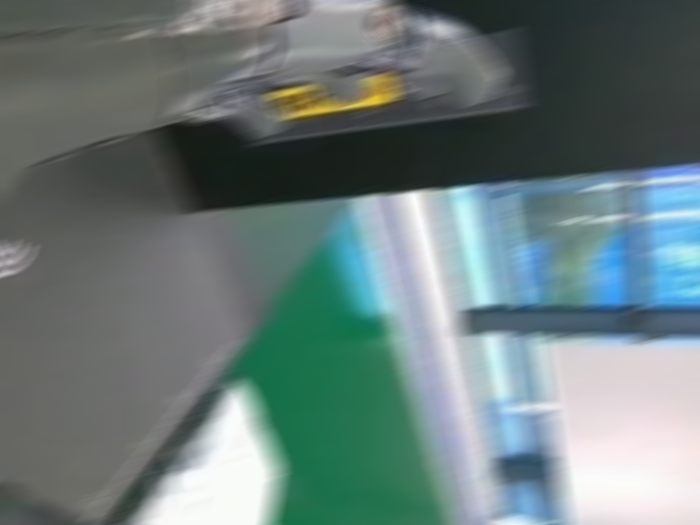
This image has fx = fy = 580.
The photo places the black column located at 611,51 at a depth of 31 cm.
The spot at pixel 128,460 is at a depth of 44 cm.
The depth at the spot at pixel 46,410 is 38 cm.
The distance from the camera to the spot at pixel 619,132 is 33 cm.
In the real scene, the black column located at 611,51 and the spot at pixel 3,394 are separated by 41 cm, point to point.
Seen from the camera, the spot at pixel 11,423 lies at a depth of 36 cm.
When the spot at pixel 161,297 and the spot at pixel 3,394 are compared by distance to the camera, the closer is the spot at pixel 3,394.
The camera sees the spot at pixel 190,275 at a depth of 51 cm.
